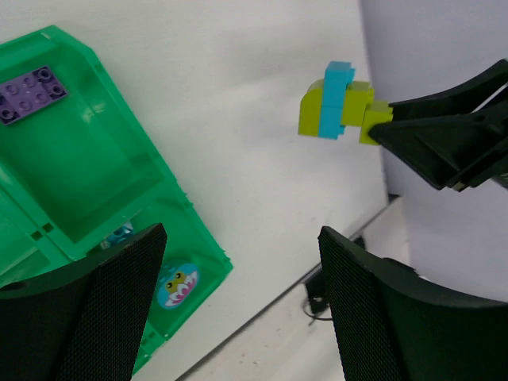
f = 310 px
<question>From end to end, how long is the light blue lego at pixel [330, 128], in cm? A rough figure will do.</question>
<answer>approximately 3 centimetres</answer>
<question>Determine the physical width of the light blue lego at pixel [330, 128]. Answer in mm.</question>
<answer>approximately 18 millimetres</answer>
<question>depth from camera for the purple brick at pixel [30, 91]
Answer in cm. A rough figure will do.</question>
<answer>approximately 29 centimetres</answer>
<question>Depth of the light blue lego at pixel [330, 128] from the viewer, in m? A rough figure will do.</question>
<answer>approximately 0.29 metres</answer>
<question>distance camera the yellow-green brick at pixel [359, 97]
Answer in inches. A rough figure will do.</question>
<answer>approximately 11 inches</answer>
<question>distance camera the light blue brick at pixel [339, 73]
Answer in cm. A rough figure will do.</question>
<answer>approximately 26 centimetres</answer>
